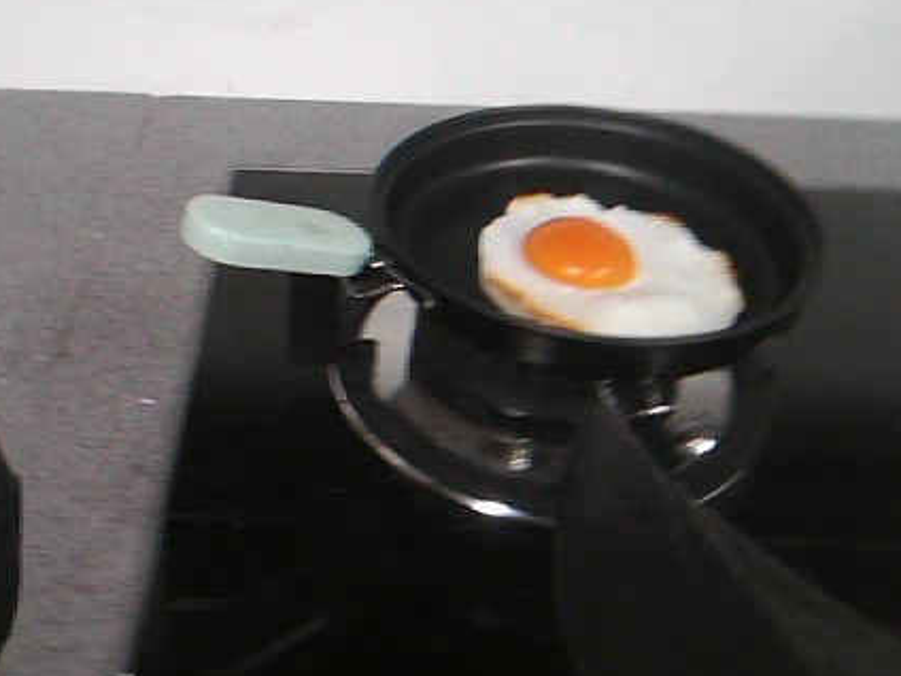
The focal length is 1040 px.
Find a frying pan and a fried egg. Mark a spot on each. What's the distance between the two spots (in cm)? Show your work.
Frying pan: pixel (447, 181), depth ≈ 44.2 cm
Fried egg: pixel (574, 264), depth ≈ 37.8 cm
Offset in the image plane ≈ 5.2 cm
Depth offset = 44.2 − 37.8 = 6.4 cm
Distance = √(offset in the image plane² + depth offset²) = √(5.2² + 6.4²) = 8.2 cm
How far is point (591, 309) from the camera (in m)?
0.358
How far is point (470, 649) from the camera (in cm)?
33.1
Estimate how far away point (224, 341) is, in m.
0.458
